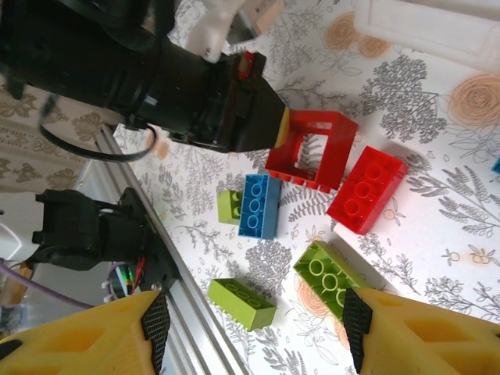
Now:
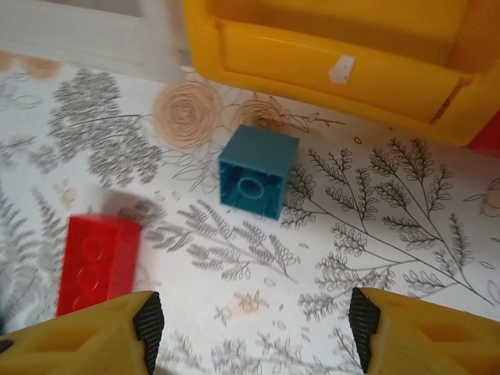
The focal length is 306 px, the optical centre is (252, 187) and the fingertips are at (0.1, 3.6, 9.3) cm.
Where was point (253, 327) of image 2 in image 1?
[476, 277]
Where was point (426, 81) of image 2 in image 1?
out of view
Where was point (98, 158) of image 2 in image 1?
[390, 117]
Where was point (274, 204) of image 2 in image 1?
out of view
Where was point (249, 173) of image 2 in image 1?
out of view
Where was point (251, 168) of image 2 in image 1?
out of view
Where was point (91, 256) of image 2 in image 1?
[370, 176]
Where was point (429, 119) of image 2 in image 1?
out of view
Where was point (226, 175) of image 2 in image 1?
out of view
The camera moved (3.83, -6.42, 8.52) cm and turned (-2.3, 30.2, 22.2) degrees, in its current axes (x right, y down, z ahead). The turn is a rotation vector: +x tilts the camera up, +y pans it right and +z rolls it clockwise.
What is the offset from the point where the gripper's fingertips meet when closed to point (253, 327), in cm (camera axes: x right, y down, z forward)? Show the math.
Same point in image 1: (476, 277)
Lens distortion: small
With the camera's turn undone = (476, 277) rotated by (2.3, -30.2, -22.2) degrees = (297, 202)
Parallax in y = 202 - 327 = -125 px
Pixels from centre = 202 - 187 = 15 px
Depth = (focal length * move down - pixels from centre * move ahead) / parallax = (306 * (-6.42) - 15 * 8.52) / (-125) = (-1964.52 - 127.8) / (-125) = -2092.32 / (-125) = 16.7 cm
Right of the camera = (x - centre x) * depth / focal length = (253 - 252) * 16.7 / 306 = 0.1 cm
Down from the camera = (y - centre y) * depth / focal length = (327 - 187) * 16.7 / 306 = 7.6 cm
From the fingertips = (right, down, depth) - fingertips = (0.1, 7.6, 16.7) - (0.1, 3.6, 9.3) = (0.0, 4.0, 7.4) cm
Is that point where the fingertips would close? no
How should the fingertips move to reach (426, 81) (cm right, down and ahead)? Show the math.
Same point in image 1: out of view, so can't triangulate
Depth by eye ≈ 10.6 cm
Right of the camera = (x - centre x) * depth / focal length = (426 - 252) * 10.6 / 306 = 6.0 cm
Down from the camera = (y - centre y) * depth / focal length = (81 - 187) * 10.6 / 306 = -3.7 cm
From the fingertips = (right, down, depth) - fingertips = (6.0, -3.7, 10.6) - (0.1, 3.6, 9.3) = (5.9, -7.3, 1.3) cm
Is that point where the fingertips would close? no
